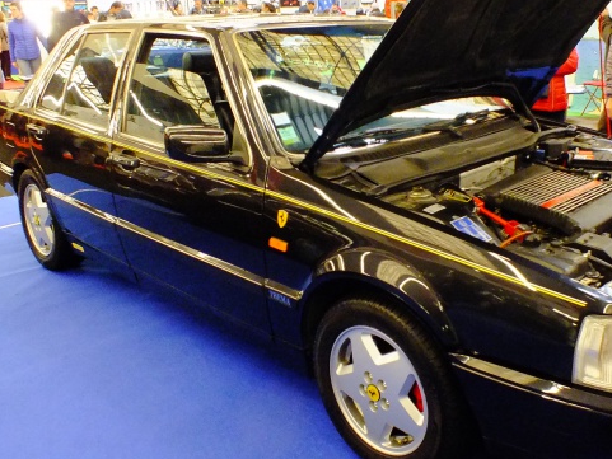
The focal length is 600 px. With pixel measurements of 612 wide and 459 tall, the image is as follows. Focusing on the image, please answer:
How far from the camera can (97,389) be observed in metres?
2.77

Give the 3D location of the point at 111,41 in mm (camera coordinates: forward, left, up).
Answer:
(3167, 988, 970)

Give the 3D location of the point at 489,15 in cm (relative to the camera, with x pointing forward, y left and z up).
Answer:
(223, -71, 83)

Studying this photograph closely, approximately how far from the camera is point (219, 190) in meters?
2.36

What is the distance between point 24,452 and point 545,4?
2728mm

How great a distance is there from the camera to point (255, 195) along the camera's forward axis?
222cm

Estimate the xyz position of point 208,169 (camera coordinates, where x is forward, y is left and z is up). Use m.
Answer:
(2.41, 0.38, 0.24)

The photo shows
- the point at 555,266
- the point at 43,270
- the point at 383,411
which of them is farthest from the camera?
the point at 43,270

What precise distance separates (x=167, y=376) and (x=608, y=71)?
3268mm

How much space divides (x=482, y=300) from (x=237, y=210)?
1.04 meters

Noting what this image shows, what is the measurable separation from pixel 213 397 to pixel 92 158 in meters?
1.32

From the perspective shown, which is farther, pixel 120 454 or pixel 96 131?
pixel 96 131

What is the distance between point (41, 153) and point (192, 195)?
151cm

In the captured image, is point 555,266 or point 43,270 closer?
point 555,266

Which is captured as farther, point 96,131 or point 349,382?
point 96,131

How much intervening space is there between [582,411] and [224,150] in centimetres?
147

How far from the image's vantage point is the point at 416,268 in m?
1.75

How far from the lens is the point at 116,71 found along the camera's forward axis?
301cm

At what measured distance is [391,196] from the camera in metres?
2.11

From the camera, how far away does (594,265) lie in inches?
69.2

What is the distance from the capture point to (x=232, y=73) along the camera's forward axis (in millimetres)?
2333

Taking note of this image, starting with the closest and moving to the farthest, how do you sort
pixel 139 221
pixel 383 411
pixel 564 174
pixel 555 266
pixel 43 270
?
pixel 555 266 < pixel 383 411 < pixel 564 174 < pixel 139 221 < pixel 43 270

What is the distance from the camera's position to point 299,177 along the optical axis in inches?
82.3
